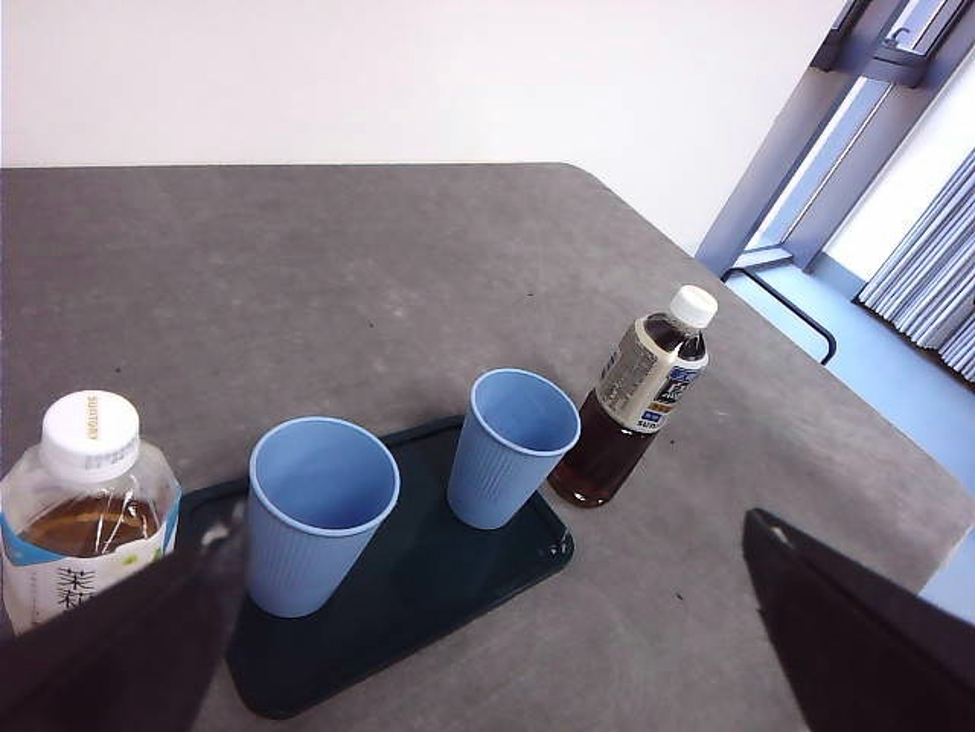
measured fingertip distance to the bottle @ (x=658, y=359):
38.1 cm
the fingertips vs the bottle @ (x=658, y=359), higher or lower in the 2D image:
lower
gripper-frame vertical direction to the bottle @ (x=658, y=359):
down
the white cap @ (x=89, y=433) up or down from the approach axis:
down
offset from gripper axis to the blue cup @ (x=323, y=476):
11.1 cm to the left / 14.6 cm down
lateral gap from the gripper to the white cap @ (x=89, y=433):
14.3 cm to the left
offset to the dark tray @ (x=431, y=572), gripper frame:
4.9 cm to the left / 24.0 cm down / 30.8 cm forward
